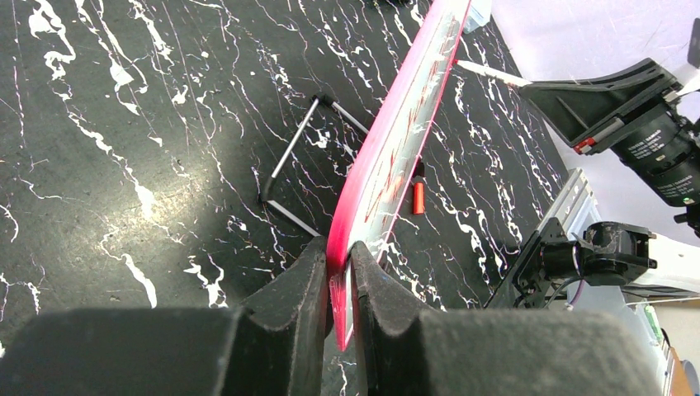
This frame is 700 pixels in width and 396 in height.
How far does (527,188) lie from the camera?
0.64 metres

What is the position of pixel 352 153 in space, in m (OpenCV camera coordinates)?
(0.011, -0.057, 0.428)

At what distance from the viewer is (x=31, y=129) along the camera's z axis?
0.845 ft

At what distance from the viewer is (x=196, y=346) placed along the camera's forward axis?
0.103 feet

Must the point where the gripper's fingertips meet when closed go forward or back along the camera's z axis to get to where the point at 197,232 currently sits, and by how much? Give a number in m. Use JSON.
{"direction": "forward", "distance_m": 0.160}

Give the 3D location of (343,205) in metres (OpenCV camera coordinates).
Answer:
(0.000, 0.001, 0.113)

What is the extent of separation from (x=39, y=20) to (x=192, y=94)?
0.12 meters

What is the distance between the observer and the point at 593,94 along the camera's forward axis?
1.178 feet

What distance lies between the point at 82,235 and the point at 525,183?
0.65 metres

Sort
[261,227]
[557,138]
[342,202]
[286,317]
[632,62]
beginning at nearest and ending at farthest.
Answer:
[286,317] < [342,202] < [261,227] < [632,62] < [557,138]

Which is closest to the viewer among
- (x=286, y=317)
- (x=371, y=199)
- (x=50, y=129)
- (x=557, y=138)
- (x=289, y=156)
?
(x=286, y=317)

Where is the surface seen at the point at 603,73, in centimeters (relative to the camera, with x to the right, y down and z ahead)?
(48.3, -24.0, 65.5)

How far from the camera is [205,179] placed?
32.2 centimetres

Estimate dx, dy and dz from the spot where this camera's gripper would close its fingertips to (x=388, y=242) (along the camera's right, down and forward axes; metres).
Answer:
(0.056, 0.032, 0.281)

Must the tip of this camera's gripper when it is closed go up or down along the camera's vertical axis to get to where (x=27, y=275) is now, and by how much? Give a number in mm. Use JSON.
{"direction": "down", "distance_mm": 33}

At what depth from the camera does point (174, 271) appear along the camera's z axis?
0.961 feet

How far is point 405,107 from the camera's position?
14.1 centimetres

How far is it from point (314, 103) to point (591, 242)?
0.46 metres

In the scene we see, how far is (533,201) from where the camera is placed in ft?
2.12

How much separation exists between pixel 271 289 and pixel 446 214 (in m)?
0.44

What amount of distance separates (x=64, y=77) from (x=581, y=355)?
0.36 metres

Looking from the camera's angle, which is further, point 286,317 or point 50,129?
point 50,129

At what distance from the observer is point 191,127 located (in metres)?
0.32

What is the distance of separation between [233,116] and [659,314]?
1168 mm

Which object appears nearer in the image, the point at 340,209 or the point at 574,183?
the point at 340,209

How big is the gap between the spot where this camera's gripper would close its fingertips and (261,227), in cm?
20.9

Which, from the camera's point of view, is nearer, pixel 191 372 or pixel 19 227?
pixel 191 372
